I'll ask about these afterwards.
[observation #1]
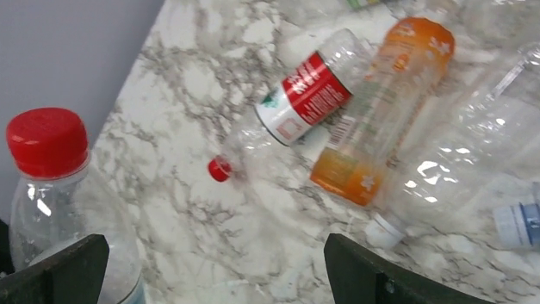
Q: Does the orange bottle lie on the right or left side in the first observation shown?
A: Right
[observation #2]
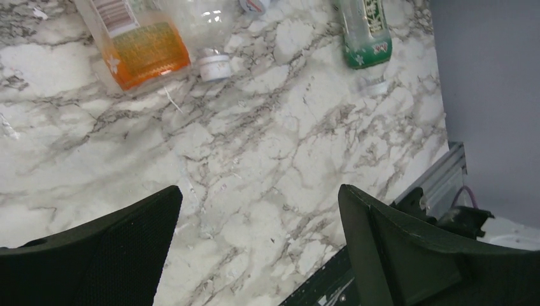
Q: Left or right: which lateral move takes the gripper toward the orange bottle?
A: Left
